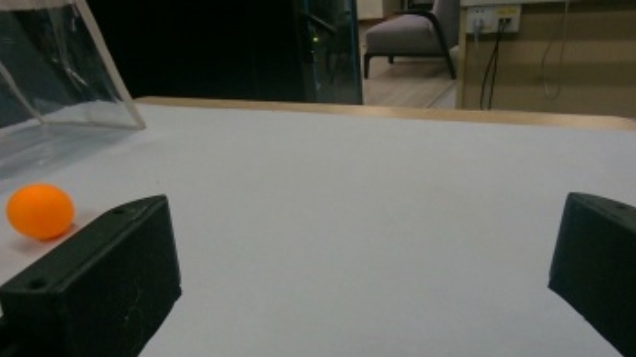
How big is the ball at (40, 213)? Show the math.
Actual span ≈ 4.2 cm
Edge pixels: (40, 183), (40, 241)
Span in the image = 241 - 183 = 58 px
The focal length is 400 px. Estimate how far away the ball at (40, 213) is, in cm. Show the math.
Depth = focal length · actual span / span in the image = 400 · 4.2 / 58 = 29.0 cm
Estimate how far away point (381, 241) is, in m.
0.24
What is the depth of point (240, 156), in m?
0.39
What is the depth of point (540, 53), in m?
1.32
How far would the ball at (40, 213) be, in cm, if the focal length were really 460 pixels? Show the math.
Depth = focal length · actual span / span in the image = 460 · 4.2 / 58 = 33.3 cm
